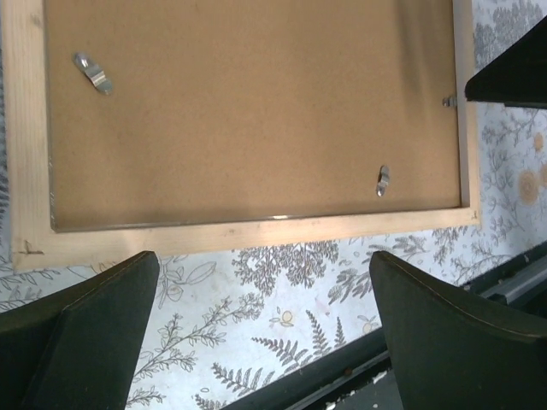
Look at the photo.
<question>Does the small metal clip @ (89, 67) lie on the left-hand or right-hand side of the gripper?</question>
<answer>It's left for the small metal clip @ (89, 67).</answer>
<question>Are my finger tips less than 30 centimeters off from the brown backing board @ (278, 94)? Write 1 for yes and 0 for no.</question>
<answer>1</answer>
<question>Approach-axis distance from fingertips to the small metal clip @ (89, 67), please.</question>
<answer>0.094 meters along the approach axis.</answer>
